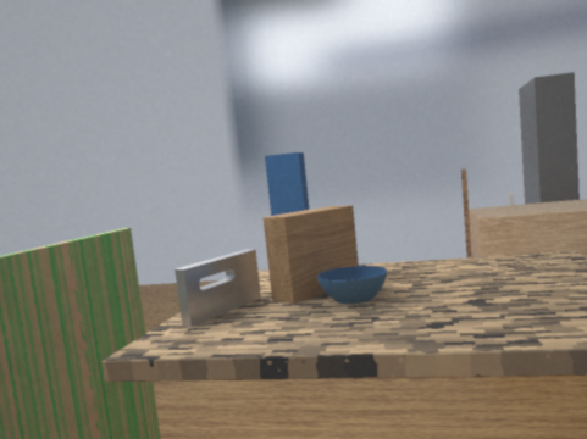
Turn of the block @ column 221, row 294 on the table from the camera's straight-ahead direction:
35°
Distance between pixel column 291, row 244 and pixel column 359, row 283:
13.8 cm
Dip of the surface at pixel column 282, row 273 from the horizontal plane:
90°
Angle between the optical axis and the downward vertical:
85°
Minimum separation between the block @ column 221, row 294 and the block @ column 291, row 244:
3.0 cm
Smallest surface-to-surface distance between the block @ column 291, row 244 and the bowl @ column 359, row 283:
1.7 cm
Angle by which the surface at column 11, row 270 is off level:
90°
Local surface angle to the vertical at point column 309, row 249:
0°
